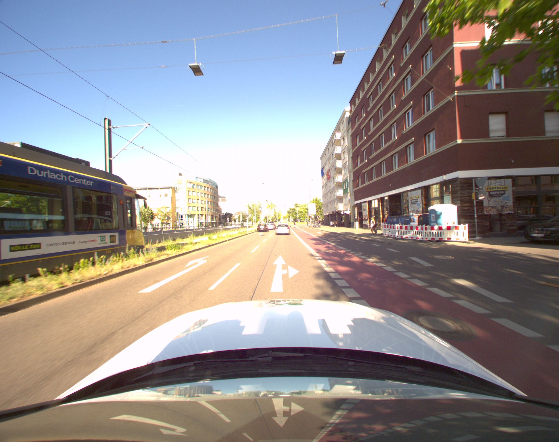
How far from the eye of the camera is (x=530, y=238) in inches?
424

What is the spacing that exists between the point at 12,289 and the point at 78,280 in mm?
971

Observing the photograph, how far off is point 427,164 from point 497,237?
6653mm

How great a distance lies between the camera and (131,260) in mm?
7128

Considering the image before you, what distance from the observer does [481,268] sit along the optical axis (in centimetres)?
626

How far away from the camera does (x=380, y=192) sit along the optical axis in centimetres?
2474

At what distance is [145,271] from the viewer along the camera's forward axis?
6.45m

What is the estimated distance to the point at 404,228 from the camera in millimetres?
14907

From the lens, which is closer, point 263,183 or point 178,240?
point 178,240

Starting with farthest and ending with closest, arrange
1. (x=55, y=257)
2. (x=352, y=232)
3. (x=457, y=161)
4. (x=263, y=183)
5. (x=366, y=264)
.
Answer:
(x=263, y=183) → (x=352, y=232) → (x=457, y=161) → (x=366, y=264) → (x=55, y=257)

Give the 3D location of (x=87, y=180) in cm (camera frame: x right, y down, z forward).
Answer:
(-602, -119, 641)

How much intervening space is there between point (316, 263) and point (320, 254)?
82.2 inches

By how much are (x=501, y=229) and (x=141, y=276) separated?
786 inches

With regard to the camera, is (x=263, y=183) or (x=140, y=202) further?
(x=263, y=183)

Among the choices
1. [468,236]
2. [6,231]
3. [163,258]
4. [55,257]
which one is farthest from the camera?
[468,236]

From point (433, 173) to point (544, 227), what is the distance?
6946mm

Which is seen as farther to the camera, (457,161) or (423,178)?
(423,178)

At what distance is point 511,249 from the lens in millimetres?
9101

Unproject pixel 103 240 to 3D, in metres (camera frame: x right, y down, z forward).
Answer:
(-5.89, 0.66, 6.84)

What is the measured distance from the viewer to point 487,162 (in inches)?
530

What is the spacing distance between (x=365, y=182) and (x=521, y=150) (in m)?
16.6

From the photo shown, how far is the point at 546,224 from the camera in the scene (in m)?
10.4

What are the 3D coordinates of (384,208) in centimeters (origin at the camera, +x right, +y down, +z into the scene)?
(1203, -129, 2485)
